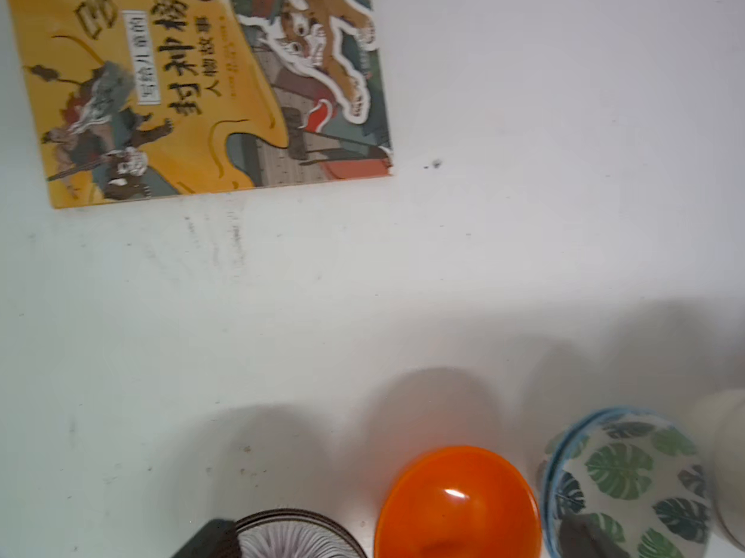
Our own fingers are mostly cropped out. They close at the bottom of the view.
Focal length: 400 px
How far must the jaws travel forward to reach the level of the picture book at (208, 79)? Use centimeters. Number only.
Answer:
25.4
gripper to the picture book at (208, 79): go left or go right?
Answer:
left
